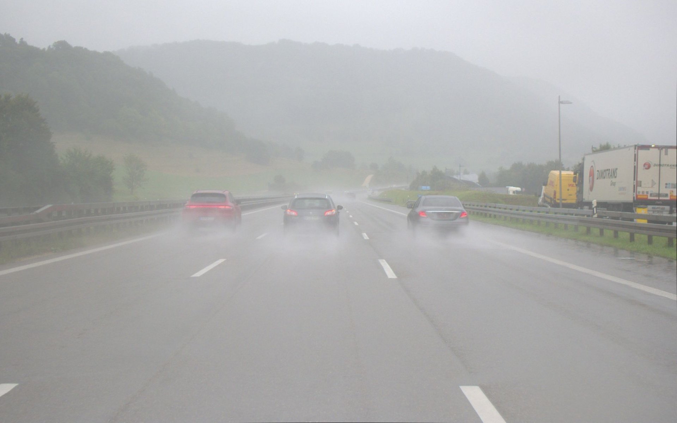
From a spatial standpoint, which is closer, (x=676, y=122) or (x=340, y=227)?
(x=340, y=227)

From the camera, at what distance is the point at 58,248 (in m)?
30.5

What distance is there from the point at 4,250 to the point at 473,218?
16670mm

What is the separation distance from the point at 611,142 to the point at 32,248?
39865 mm

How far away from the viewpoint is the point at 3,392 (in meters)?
9.02

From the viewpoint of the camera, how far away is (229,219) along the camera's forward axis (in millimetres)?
42254

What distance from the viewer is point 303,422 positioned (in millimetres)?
7761

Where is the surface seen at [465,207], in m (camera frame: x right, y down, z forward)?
(4.17, 0.02, 38.78)

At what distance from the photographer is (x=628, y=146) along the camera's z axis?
204ft

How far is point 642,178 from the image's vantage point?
202 feet

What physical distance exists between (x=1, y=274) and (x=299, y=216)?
1557cm

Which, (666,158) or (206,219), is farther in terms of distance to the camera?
(666,158)

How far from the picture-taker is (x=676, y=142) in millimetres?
61173

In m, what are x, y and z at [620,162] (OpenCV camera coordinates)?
(14.53, -2.29, 61.88)

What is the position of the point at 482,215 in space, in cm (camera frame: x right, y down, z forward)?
(469, 26, 3884)

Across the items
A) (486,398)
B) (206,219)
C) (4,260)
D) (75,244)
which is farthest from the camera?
(206,219)

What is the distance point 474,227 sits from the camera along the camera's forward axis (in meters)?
38.7

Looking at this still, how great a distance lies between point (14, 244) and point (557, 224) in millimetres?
26155

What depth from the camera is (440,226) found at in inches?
1518

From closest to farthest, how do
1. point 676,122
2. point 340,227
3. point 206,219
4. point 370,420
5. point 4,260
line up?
point 370,420 → point 4,260 → point 340,227 → point 206,219 → point 676,122

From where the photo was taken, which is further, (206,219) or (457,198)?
(206,219)

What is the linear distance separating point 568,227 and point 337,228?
12700 millimetres

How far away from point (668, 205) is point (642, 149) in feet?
10.1
